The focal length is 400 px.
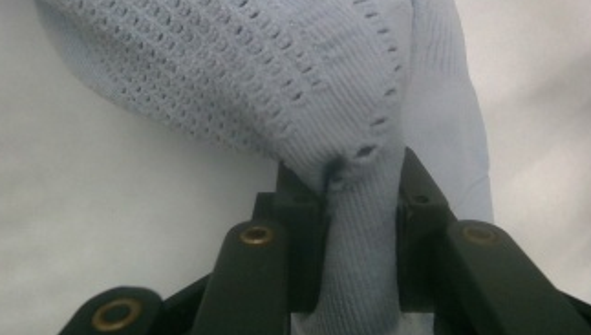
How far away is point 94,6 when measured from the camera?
0.09 metres

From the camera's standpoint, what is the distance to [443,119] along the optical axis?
0.405 feet

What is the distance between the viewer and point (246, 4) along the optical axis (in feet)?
0.27

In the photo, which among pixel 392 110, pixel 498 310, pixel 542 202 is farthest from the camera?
pixel 542 202

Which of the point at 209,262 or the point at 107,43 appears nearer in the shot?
the point at 107,43

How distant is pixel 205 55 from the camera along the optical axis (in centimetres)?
8.6

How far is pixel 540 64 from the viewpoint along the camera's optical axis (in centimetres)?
25.1

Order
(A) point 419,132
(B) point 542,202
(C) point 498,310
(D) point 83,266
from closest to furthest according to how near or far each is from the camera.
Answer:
1. (C) point 498,310
2. (A) point 419,132
3. (D) point 83,266
4. (B) point 542,202

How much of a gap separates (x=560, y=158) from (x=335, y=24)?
23.3cm

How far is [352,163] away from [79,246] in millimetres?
136

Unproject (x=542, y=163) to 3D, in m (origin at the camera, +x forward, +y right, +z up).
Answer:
(0.244, 0.155, 0.002)

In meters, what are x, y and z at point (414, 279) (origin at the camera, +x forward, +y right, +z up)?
(0.080, 0.024, -0.022)

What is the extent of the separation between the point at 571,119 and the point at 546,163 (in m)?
0.04

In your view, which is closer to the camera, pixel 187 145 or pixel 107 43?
pixel 107 43

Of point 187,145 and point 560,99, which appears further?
point 560,99

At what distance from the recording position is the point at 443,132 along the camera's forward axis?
124 millimetres

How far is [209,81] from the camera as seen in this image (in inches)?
3.44

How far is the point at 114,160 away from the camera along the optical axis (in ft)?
0.57

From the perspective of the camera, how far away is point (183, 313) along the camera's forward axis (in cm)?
6.7

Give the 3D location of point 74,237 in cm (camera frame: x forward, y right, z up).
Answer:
(16.6, -9.1, -2.9)

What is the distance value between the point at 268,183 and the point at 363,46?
117mm

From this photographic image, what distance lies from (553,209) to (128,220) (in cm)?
24.3
